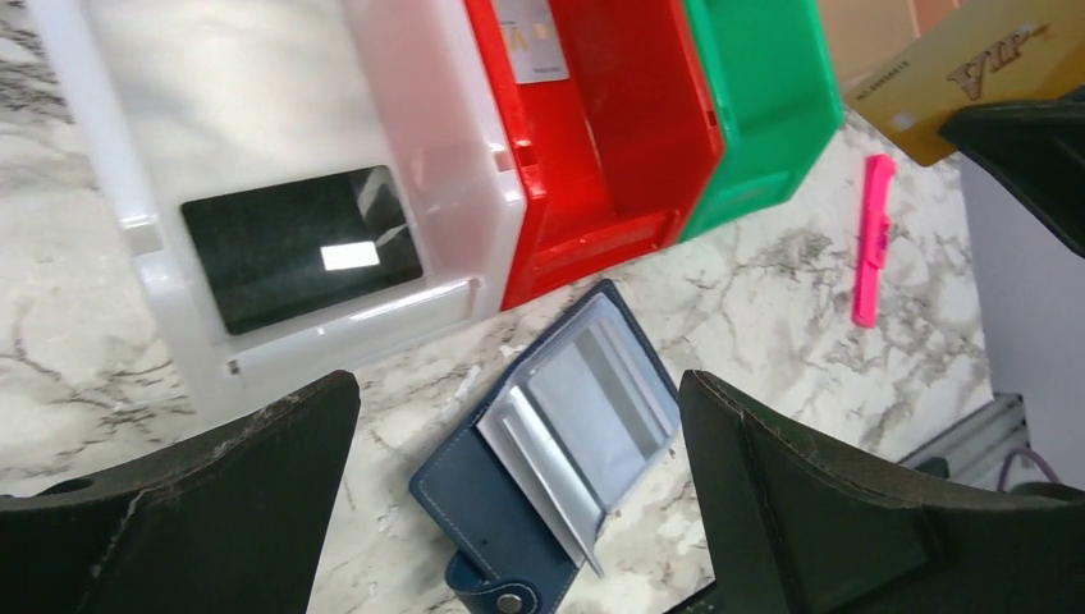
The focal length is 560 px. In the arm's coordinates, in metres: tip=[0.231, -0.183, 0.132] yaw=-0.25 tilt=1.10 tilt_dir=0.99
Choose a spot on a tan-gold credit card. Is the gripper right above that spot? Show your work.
Tan-gold credit card: pixel (999, 54)
Spot straight below the gripper: (382, 385)
Offset right in the image ≈ 0.173 m
Offset up in the image ≈ 0.124 m
Image right, in the arm's axes = (cos(yaw), sin(yaw)) = (cos(-0.25), sin(-0.25)) = (0.969, -0.247)
Image up, in the arm's axes = (-sin(yaw), cos(yaw)) = (0.247, 0.969)
Move = offset right · image right + offset up · image up = 0.173 · (0.969, -0.247) + 0.124 · (0.247, 0.969) = (0.198, 0.077) m
Target = tip + move = (0.231, -0.183) + (0.198, 0.077) = (0.429, -0.106) m
Length of the move = √(0.198² + 0.077²) = 0.212 m
Lined up (within 0.02 m)? 0.212 ≥ 0.02, so no
